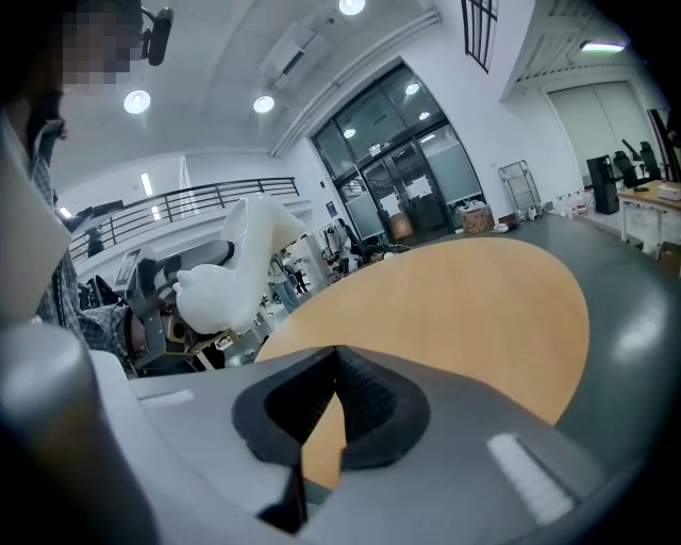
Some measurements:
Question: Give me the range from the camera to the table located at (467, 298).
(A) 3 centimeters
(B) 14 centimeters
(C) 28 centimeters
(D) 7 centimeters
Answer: C

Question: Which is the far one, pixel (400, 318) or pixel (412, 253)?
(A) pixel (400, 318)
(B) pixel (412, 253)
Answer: B

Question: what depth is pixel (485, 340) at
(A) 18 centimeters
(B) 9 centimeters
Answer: A

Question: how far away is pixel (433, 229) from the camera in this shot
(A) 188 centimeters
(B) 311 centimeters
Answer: B

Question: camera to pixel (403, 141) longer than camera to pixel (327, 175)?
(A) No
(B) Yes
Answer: A

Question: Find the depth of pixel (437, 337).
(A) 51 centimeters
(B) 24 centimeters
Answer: B

